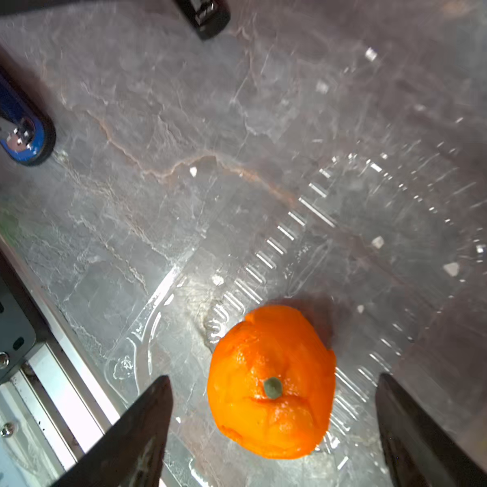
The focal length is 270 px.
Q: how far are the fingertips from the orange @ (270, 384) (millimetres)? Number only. 35
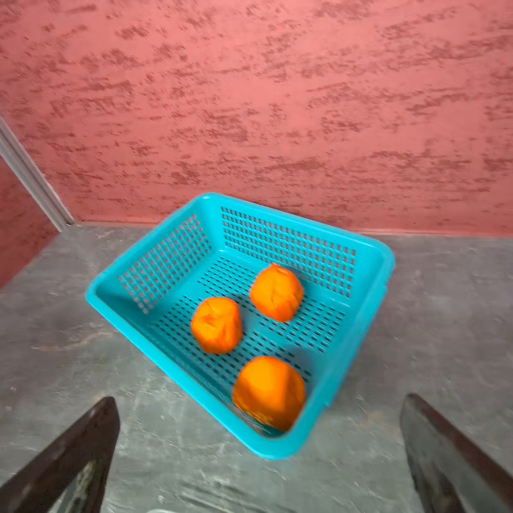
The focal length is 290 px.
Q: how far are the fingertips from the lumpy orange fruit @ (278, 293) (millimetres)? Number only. 309
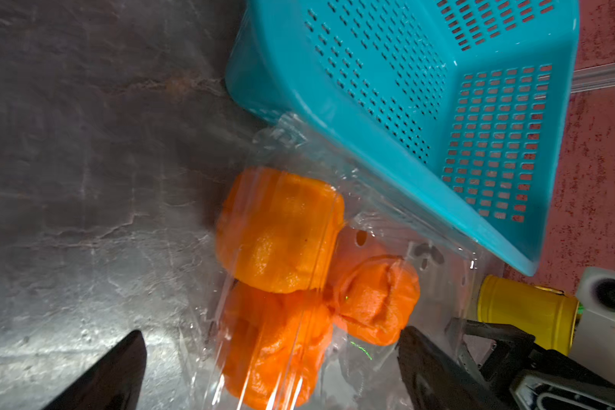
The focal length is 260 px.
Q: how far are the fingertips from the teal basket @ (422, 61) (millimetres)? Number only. 318
